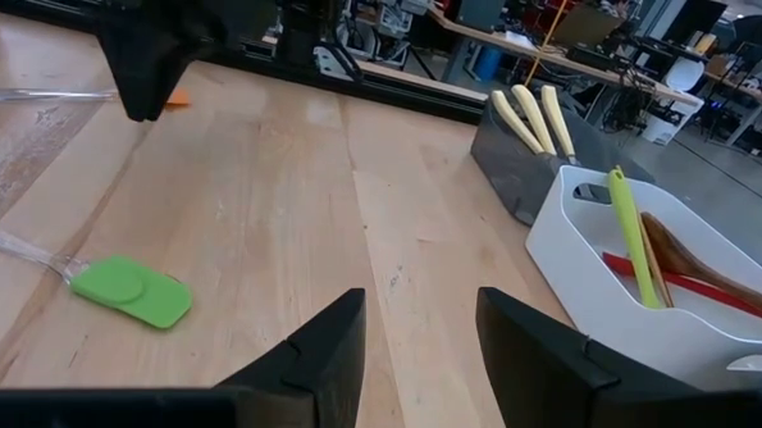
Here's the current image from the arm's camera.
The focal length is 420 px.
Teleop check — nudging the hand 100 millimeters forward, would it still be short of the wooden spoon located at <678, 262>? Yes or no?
yes

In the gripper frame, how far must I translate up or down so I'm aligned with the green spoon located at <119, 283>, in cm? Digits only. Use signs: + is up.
-5.2

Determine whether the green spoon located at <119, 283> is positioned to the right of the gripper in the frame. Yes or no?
no

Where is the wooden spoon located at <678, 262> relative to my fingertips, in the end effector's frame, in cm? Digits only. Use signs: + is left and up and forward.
-23.8, -8.7, 22.0

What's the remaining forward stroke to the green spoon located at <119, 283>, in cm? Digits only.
11.2

